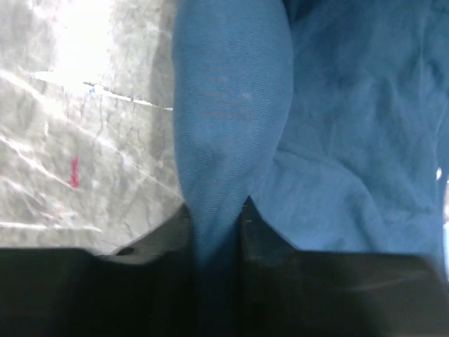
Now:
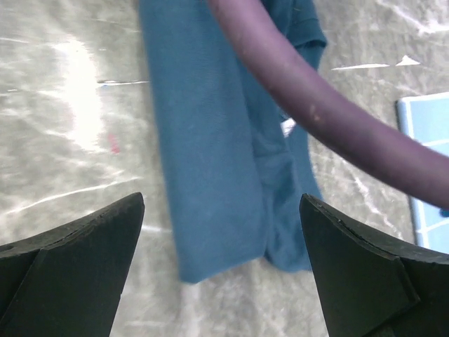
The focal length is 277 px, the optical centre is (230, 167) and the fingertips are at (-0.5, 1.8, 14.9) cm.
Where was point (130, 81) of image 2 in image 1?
[128, 96]
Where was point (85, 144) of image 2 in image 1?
[34, 162]
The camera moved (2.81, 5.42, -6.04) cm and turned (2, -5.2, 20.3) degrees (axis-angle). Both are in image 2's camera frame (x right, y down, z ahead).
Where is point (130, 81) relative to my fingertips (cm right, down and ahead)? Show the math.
Same point in image 1: (128, 96)
Lens distortion: small
Corrected for the turn = (128, 96) rotated by (-2, 5.2, -20.3) degrees = (140, 142)
Shift in y = 142 - 81 = 61 px
Pixels from centre = 142 - 167 = -25 px
Depth = (focal length * move down - pixels from centre * move ahead) / shift = (277 * 5.42 - (-25) * (-6.04)) / 61 = (1501.34 - 151) / 61 = 1350.34 / 61 = 22.1 cm
Right of the camera = (x - centre x) * depth / focal length = (130 - 230) * 22.1 / 277 = -8.0 cm
Down from the camera = (y - centre y) * depth / focal length = (81 - 167) * 22.1 / 277 = -6.9 cm
Offset = (right, down, depth) - fingertips = (-8.0, -6.9, 22.1) - (-0.5, 1.8, 14.9) = (-7.5, -8.7, 7.2) cm
Between the fingers? no
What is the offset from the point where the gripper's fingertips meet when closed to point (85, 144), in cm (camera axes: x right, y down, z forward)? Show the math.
Same point in image 1: (34, 162)
Lens distortion: small
Corrected for the turn = (34, 162) rotated by (-2, 5.2, -20.3) degrees = (80, 232)
Shift in y = 232 - 144 = 88 px
Pixels from centre = 232 - 167 = 65 px
Depth = (focal length * move down - pixels from centre * move ahead) / shift = (277 * 5.42 - 65 * (-6.04)) / 88 = (1501.34 - (-392.6)) / 88 = 1893.94 / 88 = 21.5 cm
Right of the camera = (x - centre x) * depth / focal length = (85 - 230) * 21.5 / 277 = -11.3 cm
Down from the camera = (y - centre y) * depth / focal length = (144 - 167) * 21.5 / 277 = -1.8 cm
Offset = (right, down, depth) - fingertips = (-11.3, -1.8, 21.5) - (-0.5, 1.8, 14.9) = (-10.8, -3.6, 6.6) cm
Between the fingers? no
